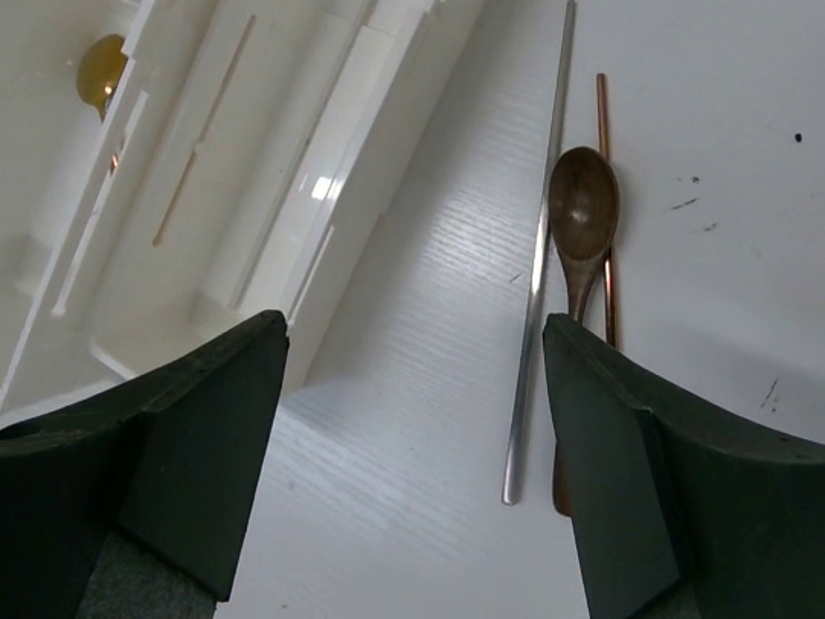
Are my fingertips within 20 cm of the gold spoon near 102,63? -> No
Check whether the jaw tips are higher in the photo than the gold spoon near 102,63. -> No
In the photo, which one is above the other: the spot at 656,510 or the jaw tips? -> The jaw tips
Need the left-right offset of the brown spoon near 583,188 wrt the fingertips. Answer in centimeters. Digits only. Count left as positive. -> -6.8
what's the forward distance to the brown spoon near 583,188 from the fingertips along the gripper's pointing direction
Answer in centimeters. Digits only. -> 10.4
